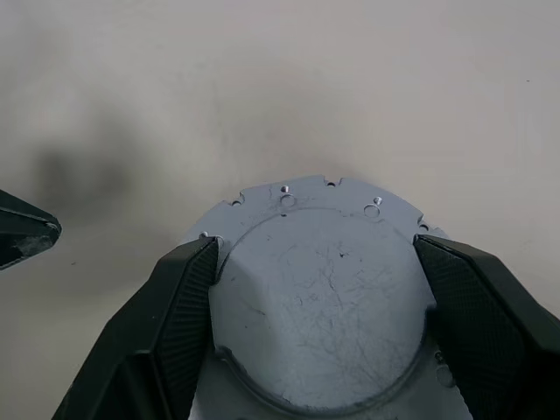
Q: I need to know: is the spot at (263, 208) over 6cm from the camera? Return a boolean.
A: true
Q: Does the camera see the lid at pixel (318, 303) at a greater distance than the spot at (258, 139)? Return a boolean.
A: false
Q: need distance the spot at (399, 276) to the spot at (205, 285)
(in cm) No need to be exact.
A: 5cm
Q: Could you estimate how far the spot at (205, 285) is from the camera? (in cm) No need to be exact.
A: 9cm
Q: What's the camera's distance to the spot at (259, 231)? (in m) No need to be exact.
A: 0.10m
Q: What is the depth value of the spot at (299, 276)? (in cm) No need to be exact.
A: 9cm
